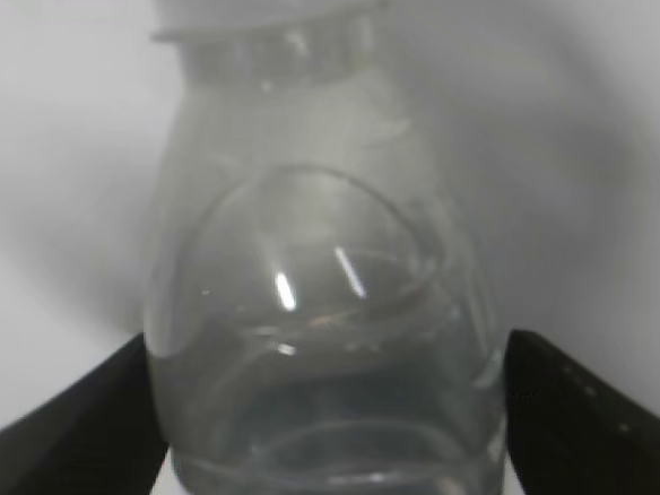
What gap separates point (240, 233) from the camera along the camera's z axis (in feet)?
0.392

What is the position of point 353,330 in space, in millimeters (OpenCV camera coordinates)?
(5, 19, 126)

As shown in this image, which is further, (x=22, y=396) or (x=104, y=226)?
(x=22, y=396)

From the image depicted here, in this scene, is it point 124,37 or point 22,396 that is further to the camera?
point 22,396

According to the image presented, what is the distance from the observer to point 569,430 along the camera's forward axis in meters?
0.092

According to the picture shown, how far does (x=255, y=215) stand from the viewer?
118mm

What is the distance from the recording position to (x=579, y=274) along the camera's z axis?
0.410 feet

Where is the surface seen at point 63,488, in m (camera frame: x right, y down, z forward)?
(-0.036, 0.032, 0.077)

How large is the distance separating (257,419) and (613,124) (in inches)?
3.72

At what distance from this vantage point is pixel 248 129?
11.1 centimetres

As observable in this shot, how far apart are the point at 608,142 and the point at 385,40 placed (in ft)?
0.161

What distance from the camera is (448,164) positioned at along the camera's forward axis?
113 millimetres

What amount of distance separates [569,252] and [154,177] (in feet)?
0.296

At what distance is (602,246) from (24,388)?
0.461 ft

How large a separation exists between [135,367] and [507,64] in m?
0.088

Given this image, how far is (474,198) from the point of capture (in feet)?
0.382

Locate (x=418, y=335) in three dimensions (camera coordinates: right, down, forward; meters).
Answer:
(0.020, 0.020, 0.128)

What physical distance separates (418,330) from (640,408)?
4.8 centimetres

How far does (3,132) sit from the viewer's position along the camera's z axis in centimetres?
11.0

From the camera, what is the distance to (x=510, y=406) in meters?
0.116

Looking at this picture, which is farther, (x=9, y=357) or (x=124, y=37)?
(x=9, y=357)
